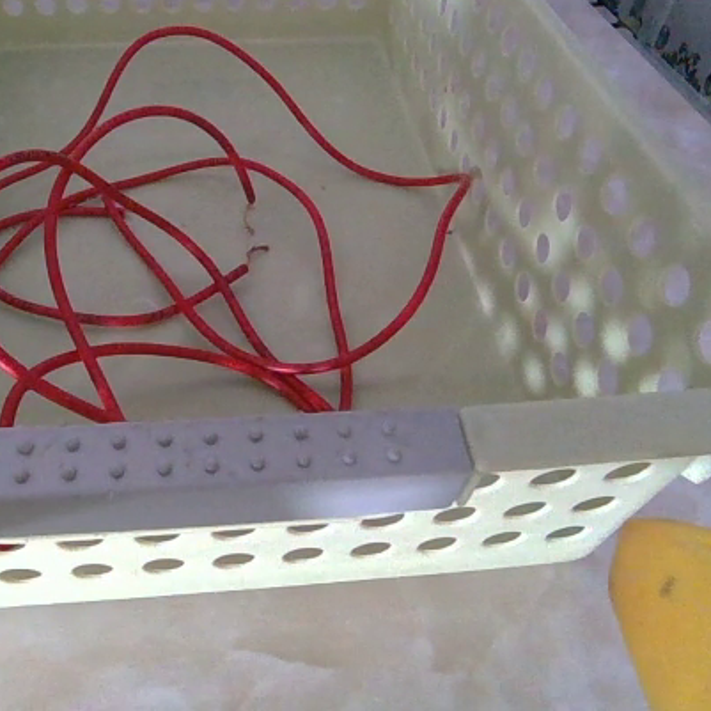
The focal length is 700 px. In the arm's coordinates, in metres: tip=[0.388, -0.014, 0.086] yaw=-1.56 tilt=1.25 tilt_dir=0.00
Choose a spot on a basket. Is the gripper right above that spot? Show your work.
Basket: at (179, 463)
Spot straight below the gripper: below the picture
Gap right in the picture ≈ -0.014 m
Gap up in the picture ≈ 0.015 m
Picture right, in the arm's axes = (cos(yaw), sin(yaw)) = (cos(-1.56), sin(-1.56)) = (0.011, -1.000)
Picture up, in the arm's axes = (-sin(yaw), cos(yaw)) = (1.000, 0.011)
Move = gap right × picture right + gap up × picture up = -0.014 × (0.011, -1.000) + 0.015 × (1.000, 0.011) = (0.015, 0.014) m
New position = tip + move = (0.388, -0.014) + (0.015, 0.014) = (0.403, 0.000) m
Distance to move = √(0.015² + 0.014²) = 0.021 m
Lined up (within 0.02 m)? 0.021 ≥ 0.02, so no
